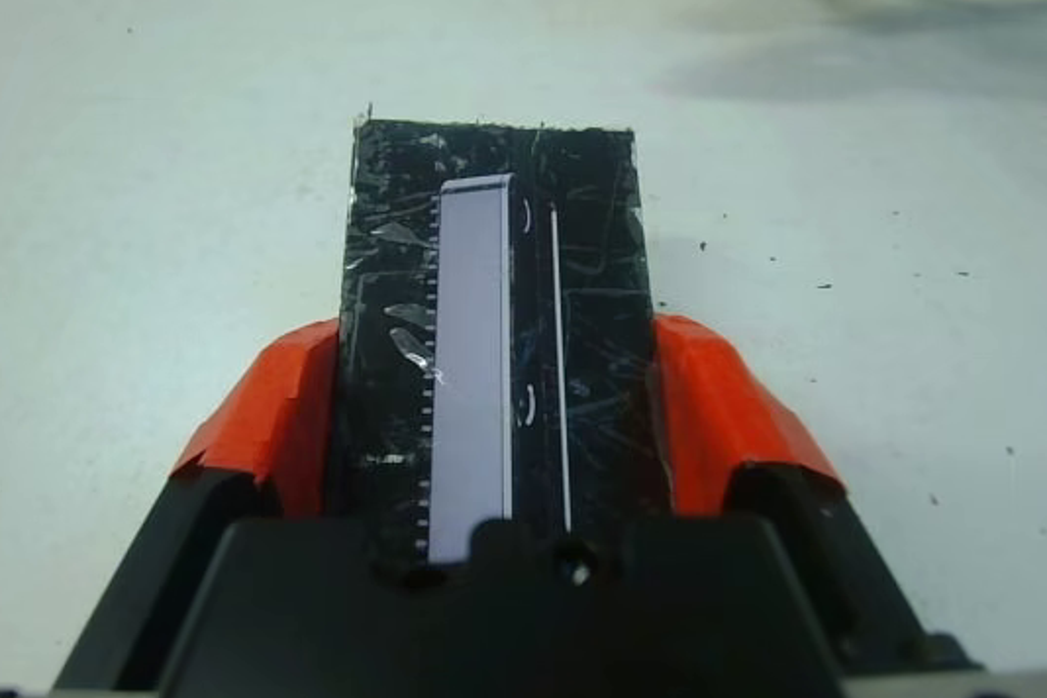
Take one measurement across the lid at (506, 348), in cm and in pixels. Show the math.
Physical size ≈ 5.9 cm
Edges: (340, 341), (654, 355)
Size in pixels = sqrt((654 - 340)^2 + (355 - 341)^2) = 314 px
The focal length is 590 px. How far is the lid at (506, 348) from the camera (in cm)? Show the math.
Depth = focal length * physical size / size in pixels = 590 * 5.9 / 314 = 11.1 cm
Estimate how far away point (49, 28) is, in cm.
21.5
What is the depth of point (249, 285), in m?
0.151
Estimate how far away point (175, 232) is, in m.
0.161
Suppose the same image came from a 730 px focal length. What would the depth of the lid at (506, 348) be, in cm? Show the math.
Depth = focal length * physical size / size in pixels = 730 * 5.9 / 314 = 13.7 cm
